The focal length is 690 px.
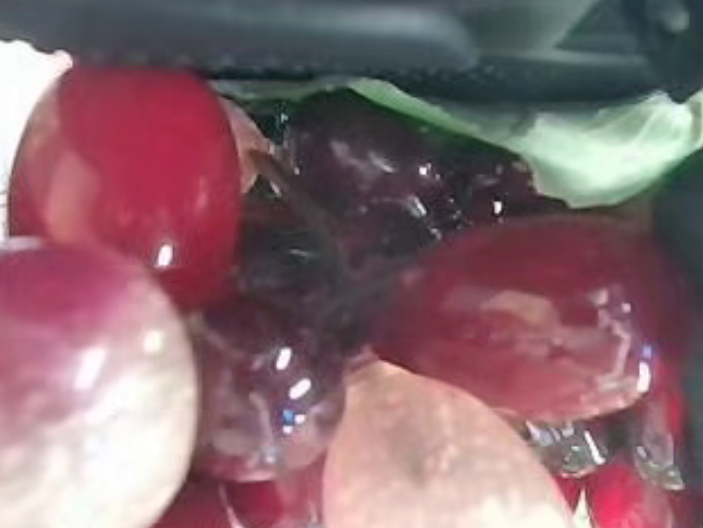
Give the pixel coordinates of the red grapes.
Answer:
(137, 420)

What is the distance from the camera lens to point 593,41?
6.2cm

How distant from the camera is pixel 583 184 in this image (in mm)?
74

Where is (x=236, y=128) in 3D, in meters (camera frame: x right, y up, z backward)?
(-0.013, 0.016, -0.084)

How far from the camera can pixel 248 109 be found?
0.281 feet

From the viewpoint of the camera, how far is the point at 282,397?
65 millimetres

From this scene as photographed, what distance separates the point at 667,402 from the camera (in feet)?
0.232

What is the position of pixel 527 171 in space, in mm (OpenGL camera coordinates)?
(20, 10, -78)

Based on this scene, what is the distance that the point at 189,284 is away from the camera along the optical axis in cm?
6.7

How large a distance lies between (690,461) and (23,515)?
0.220 ft

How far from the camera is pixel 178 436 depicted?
0.200ft

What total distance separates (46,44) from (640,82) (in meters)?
0.054

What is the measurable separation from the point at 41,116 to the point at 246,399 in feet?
0.108

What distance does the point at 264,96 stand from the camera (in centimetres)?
8.3

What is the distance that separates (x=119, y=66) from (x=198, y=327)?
2.5 cm
